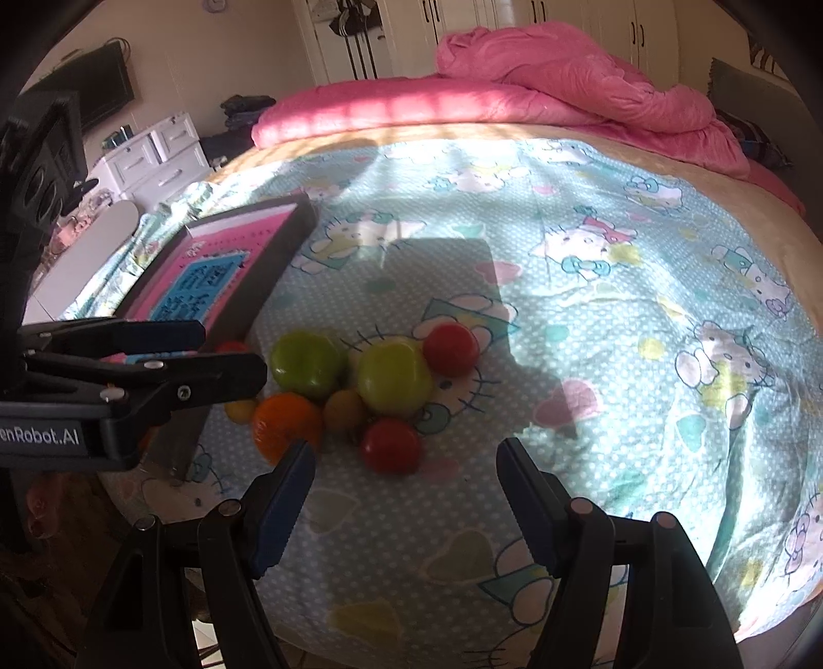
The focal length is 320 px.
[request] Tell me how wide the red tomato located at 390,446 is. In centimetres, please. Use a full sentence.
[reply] The true width of the red tomato located at 390,446 is 3.0 cm.
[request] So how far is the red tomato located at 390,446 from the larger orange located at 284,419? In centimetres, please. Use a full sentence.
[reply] As the crow flies, the red tomato located at 390,446 to the larger orange located at 284,419 is 5.7 cm.
